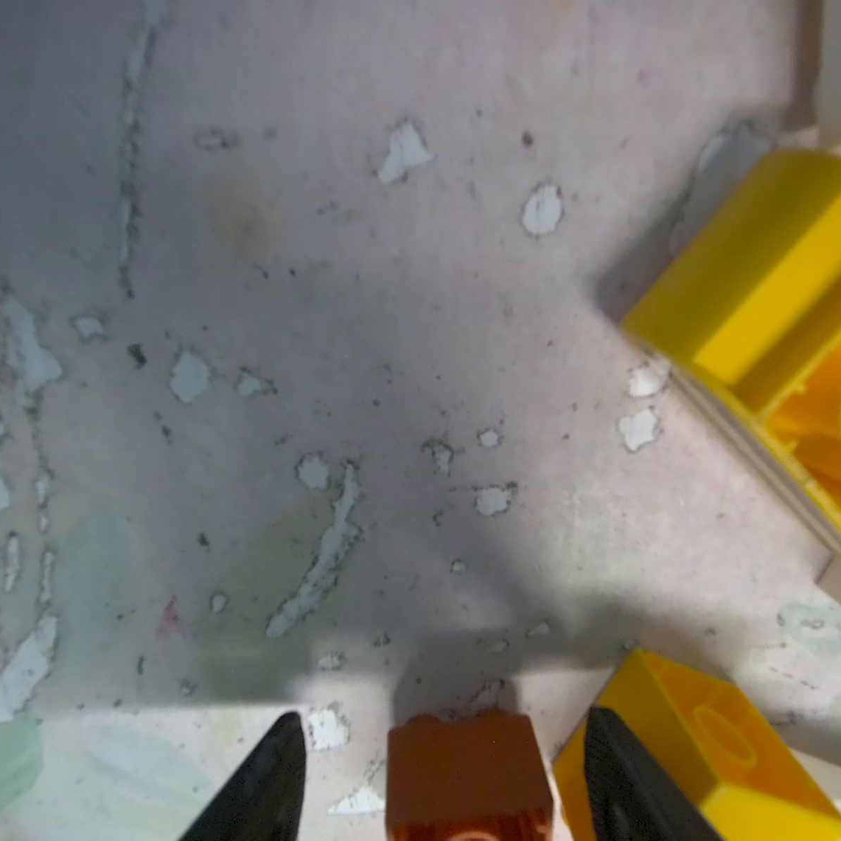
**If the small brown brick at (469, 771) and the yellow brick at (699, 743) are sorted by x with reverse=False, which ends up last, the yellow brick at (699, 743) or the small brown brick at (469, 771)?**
the yellow brick

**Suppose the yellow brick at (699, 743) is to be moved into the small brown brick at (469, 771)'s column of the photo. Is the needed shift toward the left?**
yes

